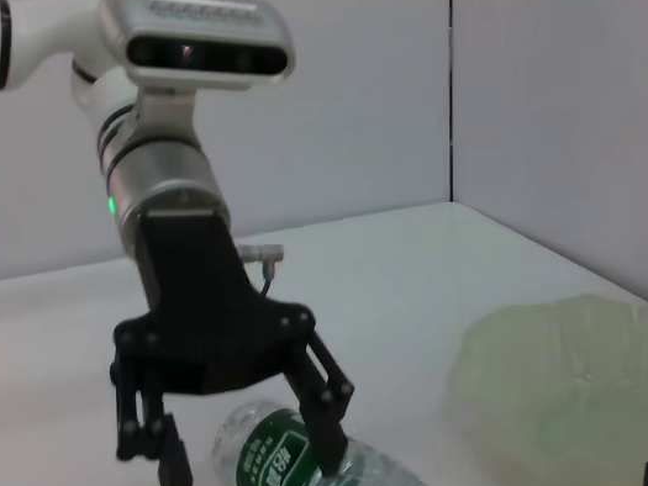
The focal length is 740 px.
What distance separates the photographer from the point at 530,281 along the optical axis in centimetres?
74.8

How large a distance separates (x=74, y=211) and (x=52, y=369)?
0.878 ft

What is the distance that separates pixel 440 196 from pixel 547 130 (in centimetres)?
23.6

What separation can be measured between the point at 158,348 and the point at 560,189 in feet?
1.913

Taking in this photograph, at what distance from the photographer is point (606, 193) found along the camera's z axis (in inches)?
28.74

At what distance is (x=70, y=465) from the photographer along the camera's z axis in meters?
0.525

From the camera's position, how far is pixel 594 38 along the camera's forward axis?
704mm

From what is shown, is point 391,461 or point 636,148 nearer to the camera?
point 391,461

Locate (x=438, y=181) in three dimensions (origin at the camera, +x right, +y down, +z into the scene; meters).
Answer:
(0.155, -0.082, 0.999)

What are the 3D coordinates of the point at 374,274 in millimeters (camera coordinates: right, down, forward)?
(54, 34, 794)

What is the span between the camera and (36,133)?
830 millimetres

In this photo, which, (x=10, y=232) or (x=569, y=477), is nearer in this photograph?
(x=569, y=477)

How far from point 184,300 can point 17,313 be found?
0.481 metres

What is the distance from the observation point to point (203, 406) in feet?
1.903

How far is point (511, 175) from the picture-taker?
2.869ft

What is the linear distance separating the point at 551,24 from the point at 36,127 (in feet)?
1.829

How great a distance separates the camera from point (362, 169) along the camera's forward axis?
96.0 centimetres

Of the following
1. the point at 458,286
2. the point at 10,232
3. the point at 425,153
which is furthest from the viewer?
the point at 425,153

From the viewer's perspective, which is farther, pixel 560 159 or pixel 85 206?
pixel 85 206

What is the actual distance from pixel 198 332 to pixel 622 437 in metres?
0.321

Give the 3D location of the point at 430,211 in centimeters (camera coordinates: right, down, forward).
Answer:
(13.9, -4.1, 97.3)

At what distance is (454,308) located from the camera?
2.305 ft

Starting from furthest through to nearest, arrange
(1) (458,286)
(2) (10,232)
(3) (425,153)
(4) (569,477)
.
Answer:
1. (3) (425,153)
2. (2) (10,232)
3. (1) (458,286)
4. (4) (569,477)
